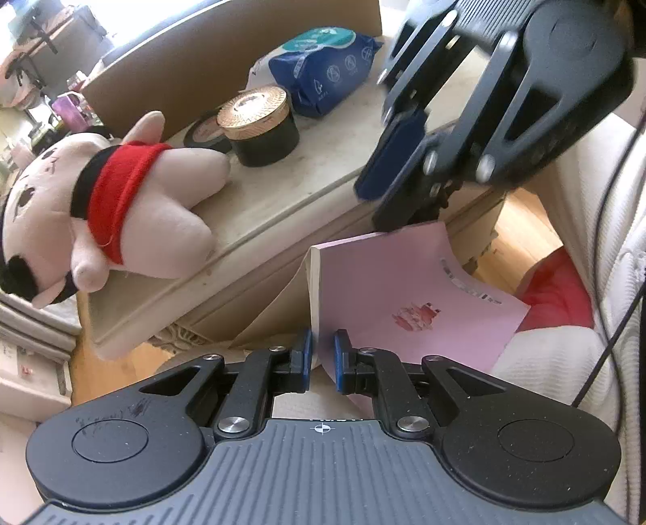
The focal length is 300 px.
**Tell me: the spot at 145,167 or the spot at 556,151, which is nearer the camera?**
The spot at 556,151.

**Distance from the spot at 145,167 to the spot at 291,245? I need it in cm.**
~10.4 cm.

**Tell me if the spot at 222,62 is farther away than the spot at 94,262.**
Yes.

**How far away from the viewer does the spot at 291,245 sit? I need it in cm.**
~18.8 cm.

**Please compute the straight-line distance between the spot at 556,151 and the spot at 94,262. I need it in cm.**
~22.8 cm.

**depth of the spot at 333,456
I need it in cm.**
~5.1 cm.

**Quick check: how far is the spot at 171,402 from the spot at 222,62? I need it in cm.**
~28.6 cm.

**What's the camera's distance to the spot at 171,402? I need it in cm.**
~6.4 cm.

